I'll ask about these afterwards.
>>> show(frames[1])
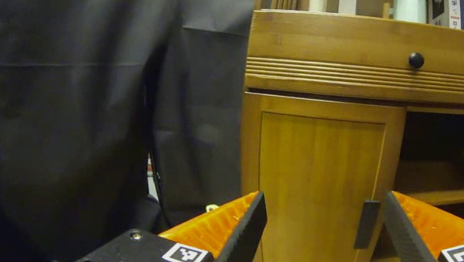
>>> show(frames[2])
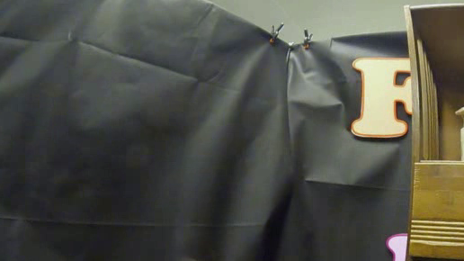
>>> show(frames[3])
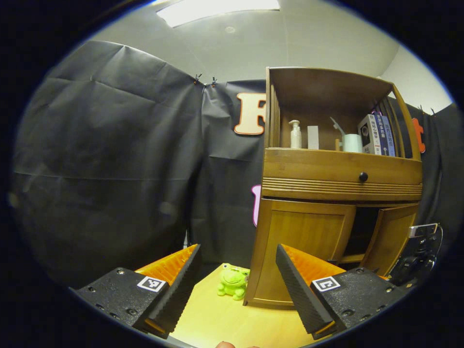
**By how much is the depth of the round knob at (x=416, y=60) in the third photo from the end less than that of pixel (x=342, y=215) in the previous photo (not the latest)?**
41.4 cm

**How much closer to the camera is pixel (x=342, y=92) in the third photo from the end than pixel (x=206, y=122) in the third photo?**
51.8 cm

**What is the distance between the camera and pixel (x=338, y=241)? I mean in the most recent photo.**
32.4 cm

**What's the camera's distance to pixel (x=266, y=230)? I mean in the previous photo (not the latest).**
62.2 cm

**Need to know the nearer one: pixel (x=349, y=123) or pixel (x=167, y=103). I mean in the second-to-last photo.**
pixel (x=167, y=103)

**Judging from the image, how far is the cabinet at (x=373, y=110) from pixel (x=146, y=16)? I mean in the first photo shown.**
66.7 cm

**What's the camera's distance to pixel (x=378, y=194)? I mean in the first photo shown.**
37.9 cm

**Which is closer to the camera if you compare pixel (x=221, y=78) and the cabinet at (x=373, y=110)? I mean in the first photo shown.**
the cabinet at (x=373, y=110)

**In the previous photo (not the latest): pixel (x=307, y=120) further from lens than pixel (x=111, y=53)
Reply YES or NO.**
YES

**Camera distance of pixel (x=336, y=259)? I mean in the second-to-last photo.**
64.4 cm

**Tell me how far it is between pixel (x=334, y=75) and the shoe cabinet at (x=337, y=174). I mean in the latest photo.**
50.7 cm

